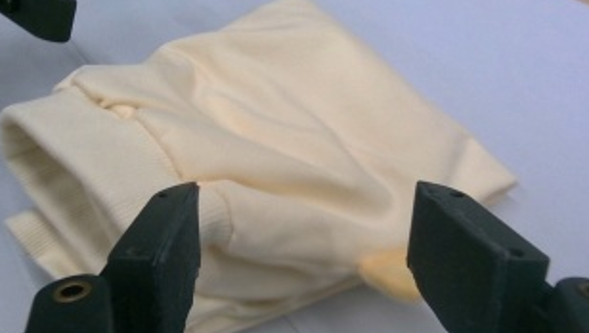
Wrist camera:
> Could you figure out which of the point at column 121, row 217 and the point at column 538, row 131 is farther away?
the point at column 538, row 131
> Is the camera more than 10 centimeters away from the point at column 477, row 301?
no
> Find the distance between the point at column 538, row 131 and the point at column 121, row 217.
approximately 22.7 centimeters
> Checking: how far is the point at column 322, row 108 from my camera right now?
approximately 20.6 centimeters
> Estimate the true distance between the point at column 477, row 301 and the point at column 241, row 173.
approximately 10.3 centimeters
> How far back from the lens is the point at column 241, row 173?
approximately 16.2 centimeters
